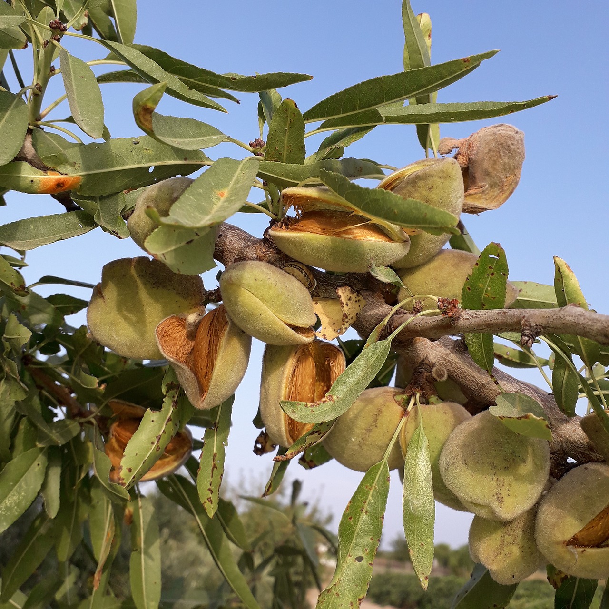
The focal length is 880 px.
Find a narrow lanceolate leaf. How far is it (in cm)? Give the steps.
Location: (430, 113)
Edges: (315, 130), (552, 99)
Apparent span = √((552 - 315)² + (130 - 99)²) = 239 px
Physical span ≈ 7.3 cm
Distance = focal length × physical span / apparent span = 880 × 7.3 / 239 = 26.9 cm
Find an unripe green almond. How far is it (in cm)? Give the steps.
Location: (443, 278)
Edges: (401, 279), (508, 281)
Apparent span = √((508 - 401)² + (281 - 279)²) = 107 px
Physical span ≈ 3.5 cm
Distance = focal length × physical span / apparent span = 880 × 3.5 / 107 = 28.8 cm
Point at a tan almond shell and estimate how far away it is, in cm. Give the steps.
Location: (139, 304)
Edges: (91, 334), (197, 276)
Apparent span = √((197 - 91)² + (334 - 276)²) = 121 px
Physical span ≈ 3.8 cm
Distance = focal length × physical span / apparent span = 880 × 3.8 / 121 = 27.6 cm
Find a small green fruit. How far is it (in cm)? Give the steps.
Location: (334, 234)
Edges: (283, 219), (404, 254)
Apparent span = √((404 - 283)² + (254 - 219)²) = 126 px
Physical span ≈ 3.7 cm
Distance = focal length × physical span / apparent span = 880 × 3.7 / 126 = 25.8 cm
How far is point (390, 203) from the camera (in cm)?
23.0
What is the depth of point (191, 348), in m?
0.278
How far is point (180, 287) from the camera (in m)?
0.282
